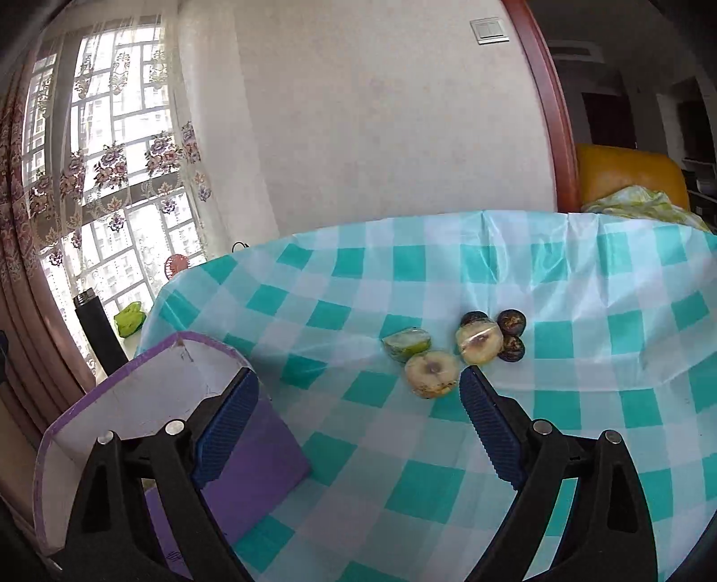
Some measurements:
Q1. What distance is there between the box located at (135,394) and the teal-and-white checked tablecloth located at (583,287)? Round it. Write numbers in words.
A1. Sixty-six centimetres.

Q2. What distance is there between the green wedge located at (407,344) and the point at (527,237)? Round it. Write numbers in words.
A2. Twenty-three centimetres.

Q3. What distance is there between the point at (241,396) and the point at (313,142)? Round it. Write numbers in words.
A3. One hundred one centimetres.

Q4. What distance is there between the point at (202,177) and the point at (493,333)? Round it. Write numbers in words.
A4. One hundred eleven centimetres.

